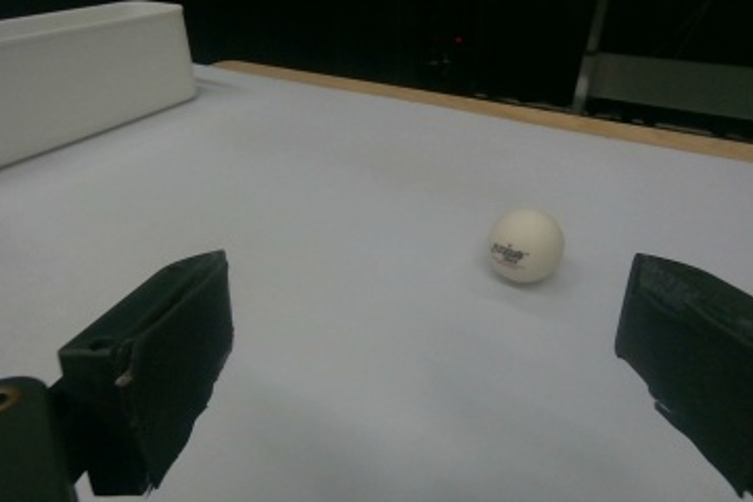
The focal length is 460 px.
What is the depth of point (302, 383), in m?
0.202
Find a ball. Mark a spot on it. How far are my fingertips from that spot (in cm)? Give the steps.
Where the fingertips would meet: pixel (413, 277), depth ≈ 11.2 cm
Ball: pixel (526, 245), depth ≈ 22.8 cm
Ahead = object depth − fingertip depth = 22.8 − 11.2 = 11.6 cm
Right of the fingertips ≈ 6.6 cm
Down from the fingertips ≈ -0.9 cm
Total distance = √(ahead² + right² + down²) = √(11.6² + 6.6² + (-0.9)²) = 13.4 cm
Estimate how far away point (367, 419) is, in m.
0.187
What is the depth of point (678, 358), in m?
0.072
